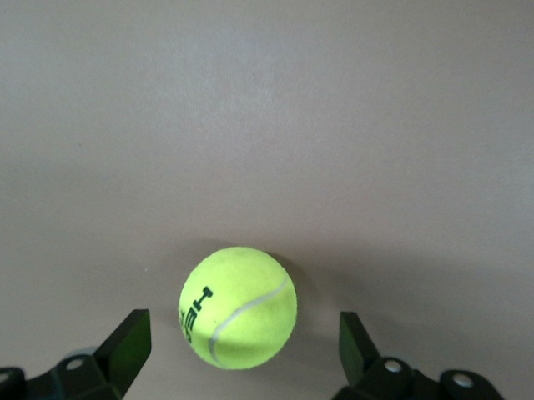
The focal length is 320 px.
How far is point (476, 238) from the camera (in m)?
0.20
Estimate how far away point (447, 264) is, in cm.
20.5
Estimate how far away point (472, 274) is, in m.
0.20
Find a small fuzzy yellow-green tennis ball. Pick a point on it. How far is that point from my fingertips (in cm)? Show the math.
Where the fingertips would meet: at (247, 318), depth ≈ 16.4 cm
Small fuzzy yellow-green tennis ball: at (238, 307), depth ≈ 15.3 cm
Ahead = object depth - fingertip depth = 15.3 - 16.4 = -1.1 cm
Right of the fingertips ≈ -0.4 cm
Down from the fingertips ≈ -1.0 cm
Straight-line distance = √(ahead² + right² + down²) = √((-1.1)² + (-0.4)² + (-1.0)²) = 1.5 cm
